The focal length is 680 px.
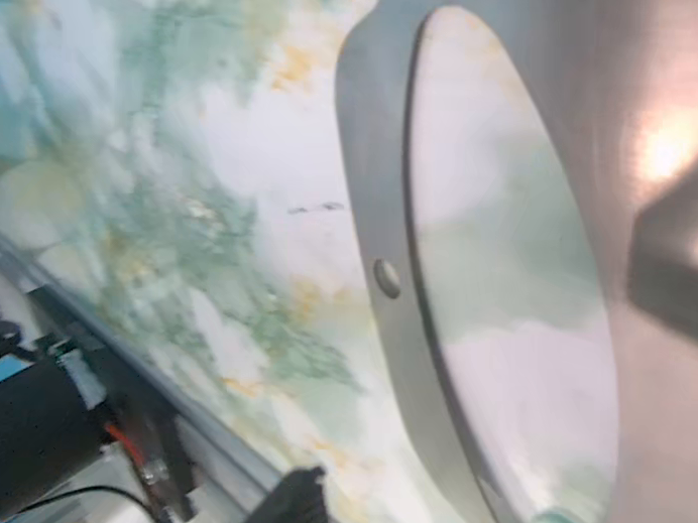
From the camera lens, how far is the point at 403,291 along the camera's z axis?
16.1cm

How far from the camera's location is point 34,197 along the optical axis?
0.446 metres

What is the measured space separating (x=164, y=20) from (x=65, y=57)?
108 mm

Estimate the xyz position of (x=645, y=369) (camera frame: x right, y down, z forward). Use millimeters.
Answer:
(48, 17, 107)

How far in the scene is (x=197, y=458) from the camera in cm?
38.9

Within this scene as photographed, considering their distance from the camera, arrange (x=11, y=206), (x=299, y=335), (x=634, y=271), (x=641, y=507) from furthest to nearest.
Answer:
(x=11, y=206) → (x=299, y=335) → (x=641, y=507) → (x=634, y=271)

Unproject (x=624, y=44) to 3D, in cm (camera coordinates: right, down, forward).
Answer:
(3.6, -2.7, 8.3)

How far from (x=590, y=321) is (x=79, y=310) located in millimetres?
410

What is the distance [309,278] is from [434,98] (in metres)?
0.086

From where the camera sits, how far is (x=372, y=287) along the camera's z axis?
0.171 meters

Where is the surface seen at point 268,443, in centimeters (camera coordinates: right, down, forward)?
(-2.4, 6.1, 28.7)

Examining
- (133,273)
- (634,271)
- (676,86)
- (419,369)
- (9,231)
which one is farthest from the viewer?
(9,231)

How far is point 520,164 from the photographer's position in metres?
0.111

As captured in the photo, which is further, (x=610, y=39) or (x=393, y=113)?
(x=393, y=113)

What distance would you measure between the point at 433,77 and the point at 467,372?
0.064 meters

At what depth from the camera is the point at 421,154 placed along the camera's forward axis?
0.133m

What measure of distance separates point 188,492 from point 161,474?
0.016m

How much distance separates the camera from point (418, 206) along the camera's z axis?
0.465ft

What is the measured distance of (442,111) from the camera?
122mm

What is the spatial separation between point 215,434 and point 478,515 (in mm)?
186

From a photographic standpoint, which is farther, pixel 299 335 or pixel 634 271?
pixel 299 335

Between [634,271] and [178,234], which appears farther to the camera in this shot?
[178,234]

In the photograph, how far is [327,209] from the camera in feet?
0.570
